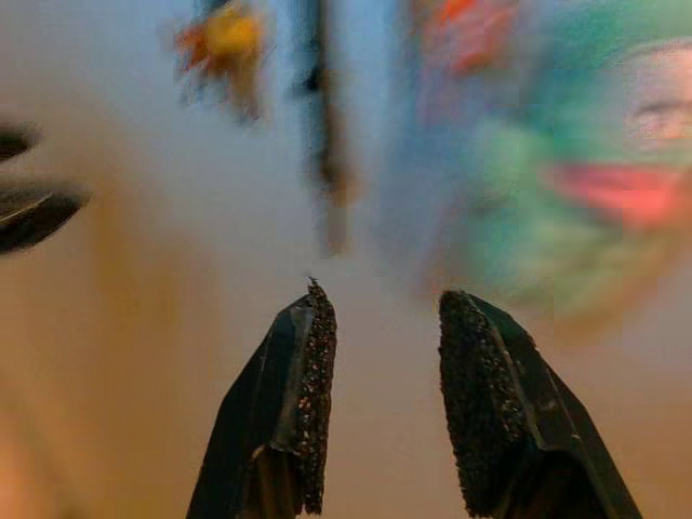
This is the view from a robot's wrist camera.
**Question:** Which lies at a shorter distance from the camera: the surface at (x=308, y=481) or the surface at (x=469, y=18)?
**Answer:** the surface at (x=308, y=481)

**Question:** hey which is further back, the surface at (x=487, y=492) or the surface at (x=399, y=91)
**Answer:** the surface at (x=399, y=91)

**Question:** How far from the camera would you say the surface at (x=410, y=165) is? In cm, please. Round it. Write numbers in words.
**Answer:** seventeen centimetres

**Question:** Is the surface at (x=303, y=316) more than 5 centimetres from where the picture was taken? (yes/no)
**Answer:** yes

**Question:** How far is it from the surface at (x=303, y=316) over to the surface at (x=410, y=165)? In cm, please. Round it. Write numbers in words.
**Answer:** ten centimetres

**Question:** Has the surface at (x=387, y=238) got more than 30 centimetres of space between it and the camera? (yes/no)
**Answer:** no

